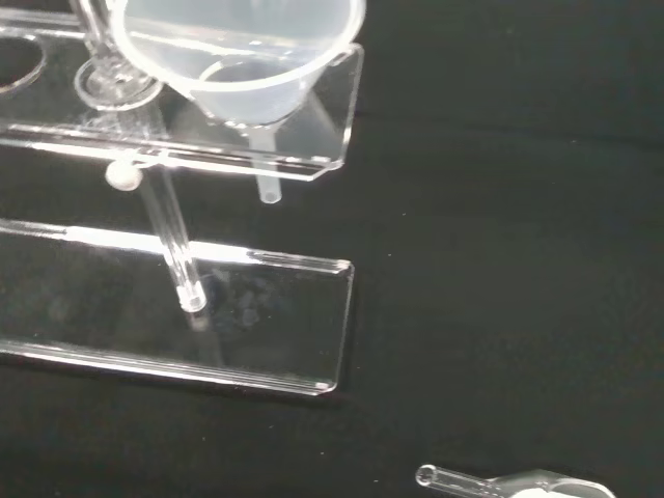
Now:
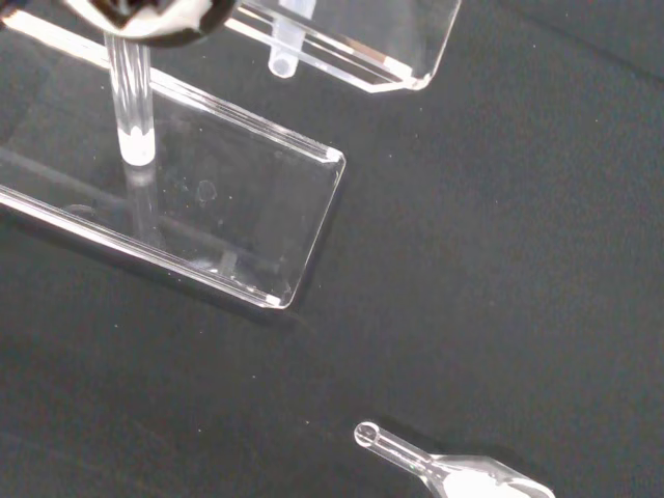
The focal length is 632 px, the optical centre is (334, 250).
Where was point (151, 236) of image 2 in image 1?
[216, 361]
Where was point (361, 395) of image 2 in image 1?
[415, 447]
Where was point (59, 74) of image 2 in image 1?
[125, 264]
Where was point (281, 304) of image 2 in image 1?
[329, 387]
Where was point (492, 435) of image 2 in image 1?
[540, 455]
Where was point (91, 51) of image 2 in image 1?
[145, 242]
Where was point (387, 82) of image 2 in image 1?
[318, 171]
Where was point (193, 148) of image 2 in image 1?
[234, 289]
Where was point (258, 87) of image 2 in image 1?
[273, 232]
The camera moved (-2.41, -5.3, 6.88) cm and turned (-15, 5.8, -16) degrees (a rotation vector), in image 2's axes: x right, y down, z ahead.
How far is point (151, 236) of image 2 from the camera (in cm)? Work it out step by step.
In image 1: (216, 361)
Lens distortion: small
Corrected for the turn = (216, 361) rotated by (15, -5.8, 16) degrees = (146, 150)
Shift in y = 150 - 236 = -86 px
Pixels from centre = 150 - 250 = -100 px
Depth = (focal length * move down - pixels from centre * move ahead) / shift = (632 * (-5.3) - (-100) * 6.88) / (-86) = (-3349.6 - (-688)) / (-86) = -2661.6 / (-86) = 30.9 cm
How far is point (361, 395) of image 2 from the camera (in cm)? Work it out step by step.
In image 1: (415, 447)
Lens distortion: small
Corrected for the turn = (415, 447) rotated by (15, -5.8, 16) degrees = (317, 282)
Shift in y = 282 - 395 = -113 px
Pixels from centre = 282 - 250 = 32 px
Depth = (focal length * move down - pixels from centre * move ahead) / shift = (632 * (-5.3) - 32 * 6.88) / (-113) = (-3349.6 - 220.16) / (-113) = -3569.76 / (-113) = 31.6 cm
